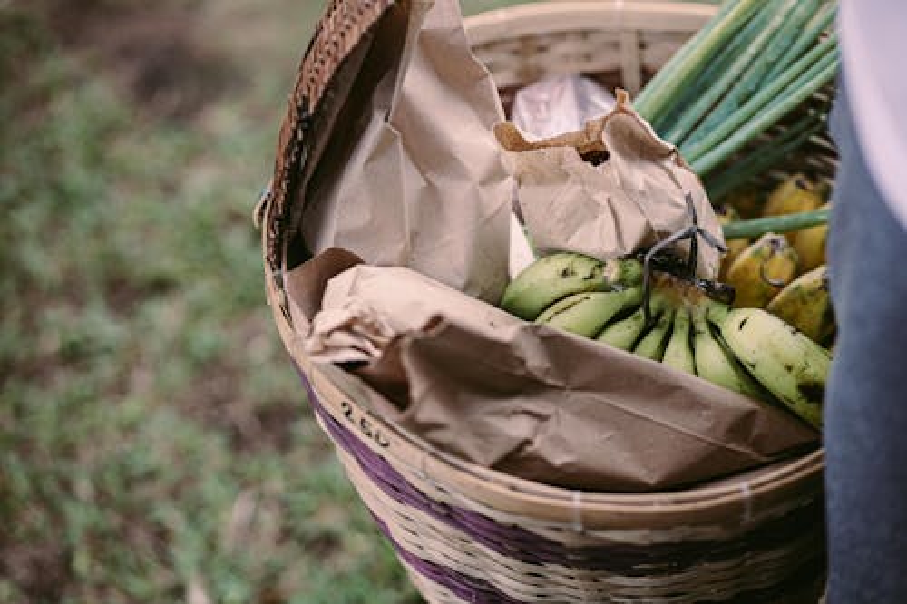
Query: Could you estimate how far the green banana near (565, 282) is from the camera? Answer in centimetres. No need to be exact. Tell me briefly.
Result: Somewhere near 104cm.
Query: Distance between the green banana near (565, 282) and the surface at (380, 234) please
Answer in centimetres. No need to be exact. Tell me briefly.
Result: Around 13cm, point to point.
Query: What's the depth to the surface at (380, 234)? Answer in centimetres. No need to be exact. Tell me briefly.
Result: Roughly 105cm from the viewpoint.
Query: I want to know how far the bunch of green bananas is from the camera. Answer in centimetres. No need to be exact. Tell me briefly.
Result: 102cm.
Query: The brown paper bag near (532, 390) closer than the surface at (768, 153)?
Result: yes
